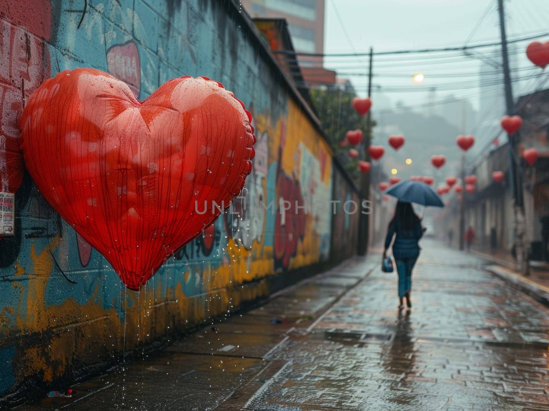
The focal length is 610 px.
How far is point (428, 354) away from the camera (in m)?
6.21

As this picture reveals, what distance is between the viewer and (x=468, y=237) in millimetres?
41827

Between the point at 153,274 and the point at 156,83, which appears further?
the point at 156,83

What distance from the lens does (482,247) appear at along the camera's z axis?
45.8m

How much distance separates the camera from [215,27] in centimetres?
783

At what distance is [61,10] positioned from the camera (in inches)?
175

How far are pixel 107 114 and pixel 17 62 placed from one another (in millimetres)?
900

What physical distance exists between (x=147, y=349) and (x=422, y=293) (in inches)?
299

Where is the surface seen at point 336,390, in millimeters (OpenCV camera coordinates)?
(486, 1457, 4764)

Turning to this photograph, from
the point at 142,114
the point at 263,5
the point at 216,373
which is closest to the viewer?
the point at 142,114

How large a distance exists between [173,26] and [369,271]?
13.2m

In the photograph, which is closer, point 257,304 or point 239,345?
point 239,345

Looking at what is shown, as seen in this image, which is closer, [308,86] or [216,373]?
[216,373]

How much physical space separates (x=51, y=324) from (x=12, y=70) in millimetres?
1786

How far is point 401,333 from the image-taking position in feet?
24.3

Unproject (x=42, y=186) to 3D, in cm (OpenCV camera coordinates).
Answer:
(-142, -12, 373)

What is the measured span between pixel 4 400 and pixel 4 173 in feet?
4.78

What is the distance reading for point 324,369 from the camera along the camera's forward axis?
5.46m

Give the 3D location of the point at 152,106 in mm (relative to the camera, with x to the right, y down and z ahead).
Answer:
(-720, -586, 3592)

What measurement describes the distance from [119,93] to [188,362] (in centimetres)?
284

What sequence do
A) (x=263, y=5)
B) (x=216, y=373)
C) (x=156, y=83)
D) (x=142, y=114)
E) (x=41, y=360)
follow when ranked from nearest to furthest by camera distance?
(x=142, y=114)
(x=41, y=360)
(x=216, y=373)
(x=156, y=83)
(x=263, y=5)

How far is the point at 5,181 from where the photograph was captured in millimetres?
3860

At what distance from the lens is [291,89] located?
41.2 feet
